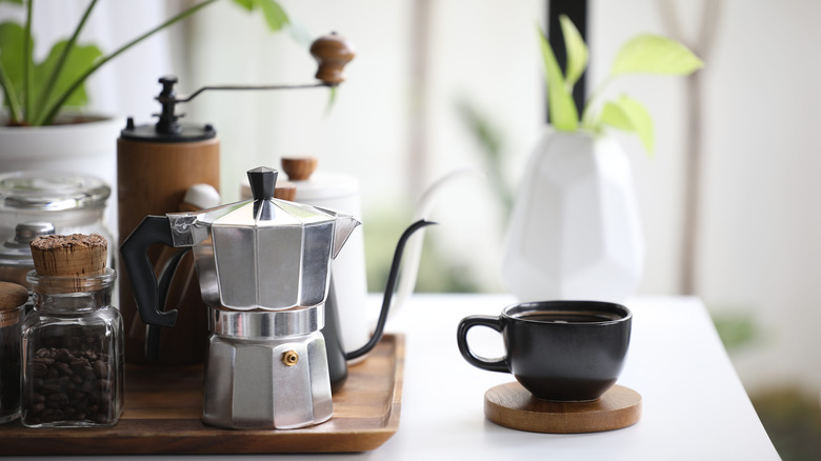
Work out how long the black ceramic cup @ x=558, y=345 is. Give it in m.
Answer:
~0.109 m
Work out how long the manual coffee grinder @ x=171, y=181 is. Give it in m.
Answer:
~0.277 m
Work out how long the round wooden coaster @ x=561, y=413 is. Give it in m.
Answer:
~0.102 m
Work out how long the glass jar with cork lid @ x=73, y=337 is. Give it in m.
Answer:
~0.119 m
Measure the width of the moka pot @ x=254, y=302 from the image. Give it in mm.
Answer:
~142 mm
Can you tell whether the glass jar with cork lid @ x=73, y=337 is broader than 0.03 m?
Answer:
Yes
